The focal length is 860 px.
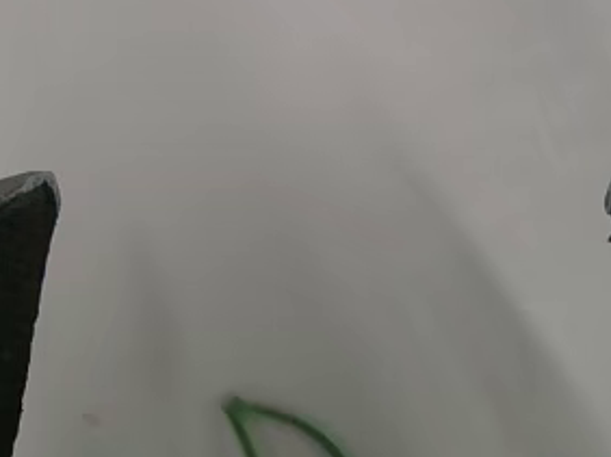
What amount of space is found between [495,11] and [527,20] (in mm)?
10

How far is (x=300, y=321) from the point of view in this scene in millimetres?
178

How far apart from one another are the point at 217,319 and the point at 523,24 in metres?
0.132

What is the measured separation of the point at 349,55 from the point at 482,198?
0.049 meters

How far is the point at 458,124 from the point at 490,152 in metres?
0.011

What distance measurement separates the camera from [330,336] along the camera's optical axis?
17.9cm

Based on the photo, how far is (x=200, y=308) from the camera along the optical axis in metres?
0.172

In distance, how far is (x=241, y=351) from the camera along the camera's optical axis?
17.1cm

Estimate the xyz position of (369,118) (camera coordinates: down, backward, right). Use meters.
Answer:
(-0.027, -0.210, 0.015)

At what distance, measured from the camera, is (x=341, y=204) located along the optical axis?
19.5 cm

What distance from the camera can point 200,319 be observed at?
171 mm

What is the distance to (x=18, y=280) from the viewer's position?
0.087 m

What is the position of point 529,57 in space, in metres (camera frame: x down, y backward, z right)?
(-0.048, -0.238, 0.062)

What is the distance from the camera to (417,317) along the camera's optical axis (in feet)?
0.613

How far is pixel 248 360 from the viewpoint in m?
0.171

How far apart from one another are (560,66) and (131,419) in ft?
0.506

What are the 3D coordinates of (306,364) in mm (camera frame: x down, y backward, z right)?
(27, -174, 0)

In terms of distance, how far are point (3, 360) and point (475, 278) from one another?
0.431 feet
